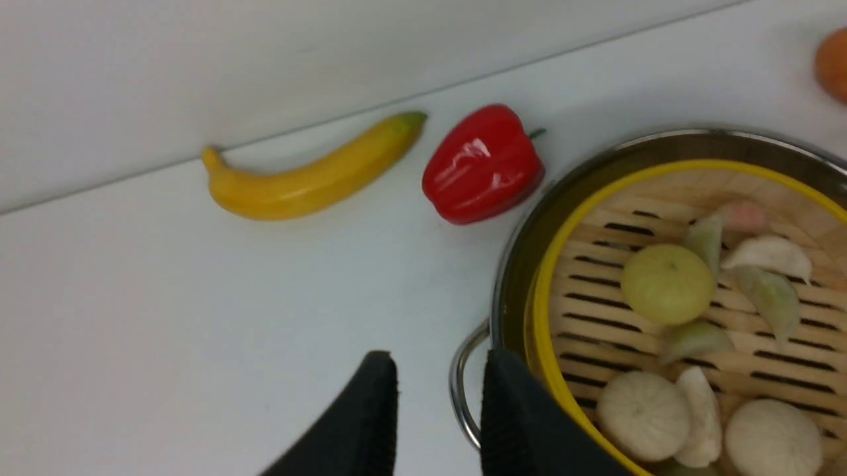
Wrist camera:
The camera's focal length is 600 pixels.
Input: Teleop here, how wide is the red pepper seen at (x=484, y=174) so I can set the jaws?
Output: Around 8.4 centimetres
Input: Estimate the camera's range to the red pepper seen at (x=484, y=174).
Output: Around 42.0 centimetres
